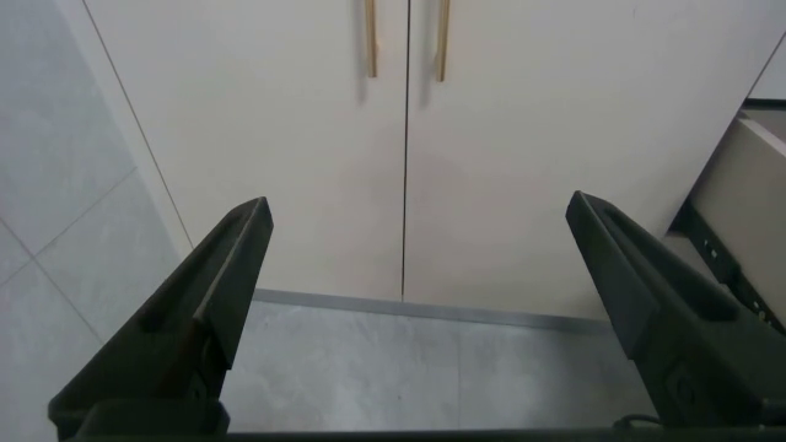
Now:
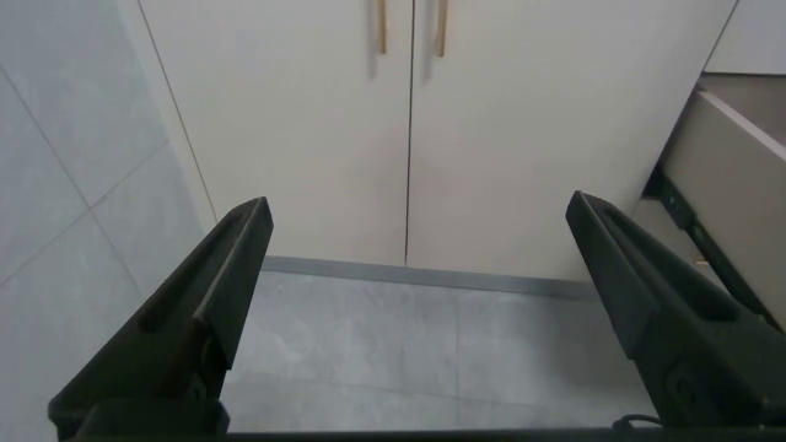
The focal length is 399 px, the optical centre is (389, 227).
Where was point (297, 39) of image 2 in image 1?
[275, 59]
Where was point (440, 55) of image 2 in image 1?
[440, 77]
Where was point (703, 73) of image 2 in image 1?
[747, 99]
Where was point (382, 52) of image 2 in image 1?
[373, 74]
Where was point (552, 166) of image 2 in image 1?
[566, 199]
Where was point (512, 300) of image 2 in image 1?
[519, 334]
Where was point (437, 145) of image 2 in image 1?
[437, 176]
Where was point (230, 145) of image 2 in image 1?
[204, 174]
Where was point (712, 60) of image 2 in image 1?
[758, 87]
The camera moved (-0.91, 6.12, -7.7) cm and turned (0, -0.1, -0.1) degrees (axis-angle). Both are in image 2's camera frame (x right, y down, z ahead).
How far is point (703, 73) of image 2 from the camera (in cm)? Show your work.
Same point in image 1: (747, 99)
Lens distortion: too large to triangulate
Depth by eye ~ 53.8 cm
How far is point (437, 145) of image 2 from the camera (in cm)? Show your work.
Same point in image 1: (437, 176)
Lens distortion: small
Corrected for the turn = (437, 176) rotated by (0, 0.1, 0.1) degrees = (438, 176)
Parallax in y = 176 - 145 = 31 px
Pixels from centre = 176 - 227 = -51 px
Depth = (focal length * move down - pixels from centre * move ahead) / parallax = (399 * 6.12 - (-51) * (-7.7)) / 31 = (2441.88 - 392.7) / 31 = 2049.18 / 31 = 66.1 cm
